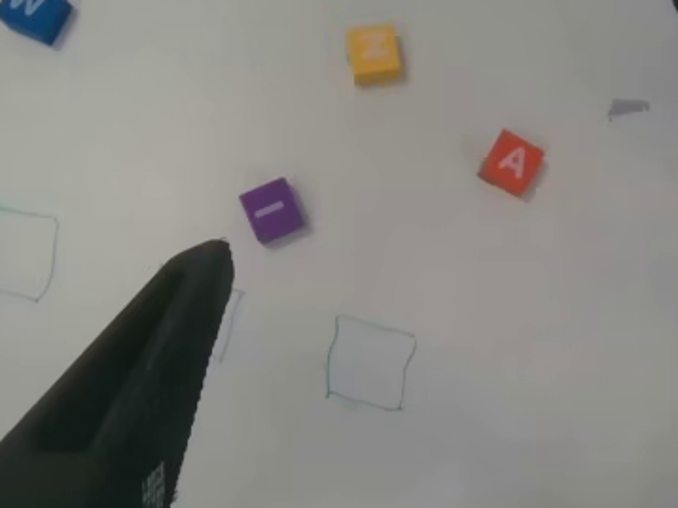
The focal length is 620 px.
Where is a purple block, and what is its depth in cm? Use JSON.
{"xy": [269, 201], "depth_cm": 36.3}
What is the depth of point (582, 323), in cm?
38.7
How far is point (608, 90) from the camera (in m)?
0.401
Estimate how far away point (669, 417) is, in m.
0.385
